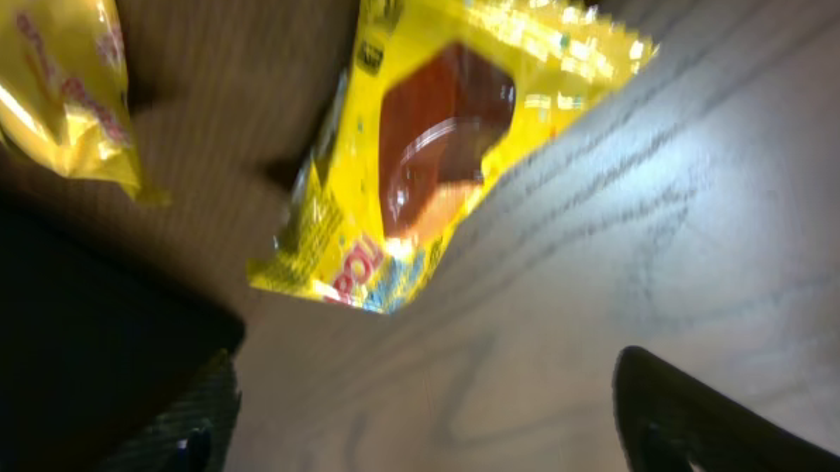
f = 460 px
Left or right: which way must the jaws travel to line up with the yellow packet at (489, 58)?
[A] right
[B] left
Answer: [A] right
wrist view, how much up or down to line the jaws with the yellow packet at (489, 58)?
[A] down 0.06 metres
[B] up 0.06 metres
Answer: [B] up 0.06 metres
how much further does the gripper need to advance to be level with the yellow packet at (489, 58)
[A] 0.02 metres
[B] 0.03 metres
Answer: [A] 0.02 metres
